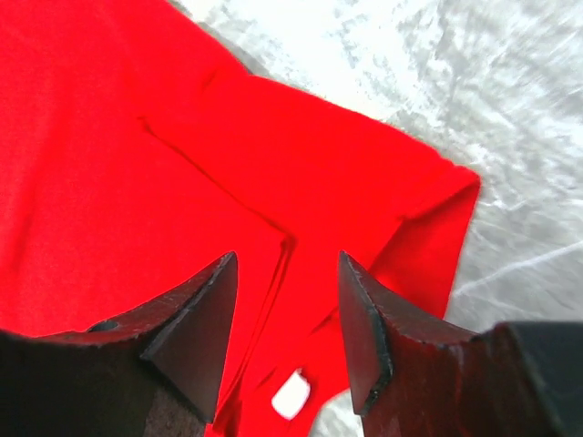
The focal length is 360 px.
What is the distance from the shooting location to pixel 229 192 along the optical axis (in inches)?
9.49

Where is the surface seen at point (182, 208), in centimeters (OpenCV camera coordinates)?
(-8.2, -0.6, 25.4)

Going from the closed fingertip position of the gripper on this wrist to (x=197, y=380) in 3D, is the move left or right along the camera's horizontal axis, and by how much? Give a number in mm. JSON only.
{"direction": "left", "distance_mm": 21}

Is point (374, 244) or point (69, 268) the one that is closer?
point (374, 244)

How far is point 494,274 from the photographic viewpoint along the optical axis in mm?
204

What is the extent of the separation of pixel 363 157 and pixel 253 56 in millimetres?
97

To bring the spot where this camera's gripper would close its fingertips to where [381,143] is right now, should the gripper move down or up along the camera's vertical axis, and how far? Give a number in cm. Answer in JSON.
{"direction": "up", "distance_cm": 6.2}

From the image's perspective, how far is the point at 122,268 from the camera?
0.916 feet

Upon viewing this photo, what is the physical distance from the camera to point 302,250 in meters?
0.232

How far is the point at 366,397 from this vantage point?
3.26 inches

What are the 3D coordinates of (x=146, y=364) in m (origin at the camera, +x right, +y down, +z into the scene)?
(-0.027, 0.026, 0.062)

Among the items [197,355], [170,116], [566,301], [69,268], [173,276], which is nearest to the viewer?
[197,355]

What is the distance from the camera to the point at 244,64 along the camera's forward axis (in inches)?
9.13

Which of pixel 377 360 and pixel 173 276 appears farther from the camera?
pixel 173 276

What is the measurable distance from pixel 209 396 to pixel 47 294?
0.918ft

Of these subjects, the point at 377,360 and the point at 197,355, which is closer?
the point at 377,360

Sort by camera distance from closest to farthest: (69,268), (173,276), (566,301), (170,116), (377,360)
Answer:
(377,360)
(566,301)
(170,116)
(173,276)
(69,268)

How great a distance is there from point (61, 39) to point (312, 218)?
0.770 feet

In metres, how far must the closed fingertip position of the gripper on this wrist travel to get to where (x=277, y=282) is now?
0.092

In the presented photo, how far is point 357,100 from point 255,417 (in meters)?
0.226

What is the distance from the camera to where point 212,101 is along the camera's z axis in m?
0.229

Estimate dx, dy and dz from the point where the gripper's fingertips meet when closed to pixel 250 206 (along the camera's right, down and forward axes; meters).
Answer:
(-0.026, -0.025, 0.088)

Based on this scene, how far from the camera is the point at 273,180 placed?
231 mm

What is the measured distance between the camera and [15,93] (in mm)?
287

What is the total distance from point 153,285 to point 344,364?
0.501 ft

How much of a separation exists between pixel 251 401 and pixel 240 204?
0.139 meters

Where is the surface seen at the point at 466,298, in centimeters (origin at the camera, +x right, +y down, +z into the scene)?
(9.9, 4.8, 21.0)
